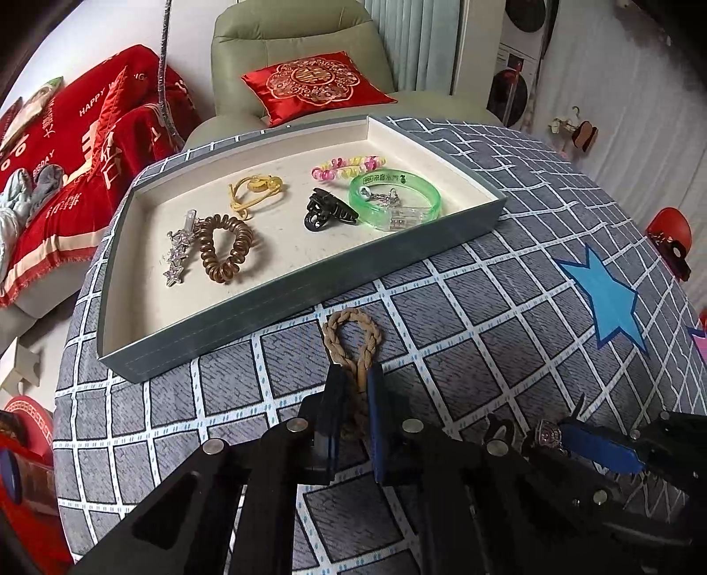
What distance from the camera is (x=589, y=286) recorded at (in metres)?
0.18

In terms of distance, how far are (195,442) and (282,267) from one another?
0.384 ft

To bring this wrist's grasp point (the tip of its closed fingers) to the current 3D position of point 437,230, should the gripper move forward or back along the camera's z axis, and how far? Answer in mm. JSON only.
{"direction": "forward", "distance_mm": 30}

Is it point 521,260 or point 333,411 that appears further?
point 521,260

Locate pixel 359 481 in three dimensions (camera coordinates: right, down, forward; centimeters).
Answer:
(0.1, 7.9, 10.3)

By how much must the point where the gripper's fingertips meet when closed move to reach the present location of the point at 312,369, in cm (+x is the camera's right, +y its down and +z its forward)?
(-2.2, -0.1, 0.4)

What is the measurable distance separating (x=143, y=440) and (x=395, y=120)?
476 millimetres

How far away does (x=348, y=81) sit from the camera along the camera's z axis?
2.239ft

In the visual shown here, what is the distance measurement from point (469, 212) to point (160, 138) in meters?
0.80

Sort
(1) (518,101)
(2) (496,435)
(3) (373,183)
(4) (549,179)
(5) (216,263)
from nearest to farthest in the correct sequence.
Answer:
(2) (496,435) → (5) (216,263) → (3) (373,183) → (4) (549,179) → (1) (518,101)

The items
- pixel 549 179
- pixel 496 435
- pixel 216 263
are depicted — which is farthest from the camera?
pixel 549 179

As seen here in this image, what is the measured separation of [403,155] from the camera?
0.855ft

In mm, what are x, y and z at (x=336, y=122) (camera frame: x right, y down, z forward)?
(-24, -211, 269)

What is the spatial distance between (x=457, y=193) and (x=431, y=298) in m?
0.12

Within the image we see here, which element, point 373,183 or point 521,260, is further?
point 373,183

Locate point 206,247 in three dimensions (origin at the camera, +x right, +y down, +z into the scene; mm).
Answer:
(-101, -37, 161)

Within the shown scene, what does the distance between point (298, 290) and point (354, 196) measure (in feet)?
0.32

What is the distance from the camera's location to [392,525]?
9.0 centimetres

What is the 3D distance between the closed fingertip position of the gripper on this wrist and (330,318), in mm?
35

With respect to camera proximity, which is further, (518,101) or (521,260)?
(518,101)

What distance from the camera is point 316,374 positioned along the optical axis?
5.21 inches

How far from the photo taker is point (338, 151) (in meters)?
0.28

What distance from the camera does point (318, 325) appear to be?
0.488ft

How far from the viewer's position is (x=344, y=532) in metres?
0.09

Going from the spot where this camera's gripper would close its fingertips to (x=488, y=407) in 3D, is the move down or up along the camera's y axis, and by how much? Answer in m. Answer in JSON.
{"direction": "down", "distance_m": 0.020}

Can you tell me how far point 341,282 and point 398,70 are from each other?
1.34 m

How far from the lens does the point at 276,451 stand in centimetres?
6.7
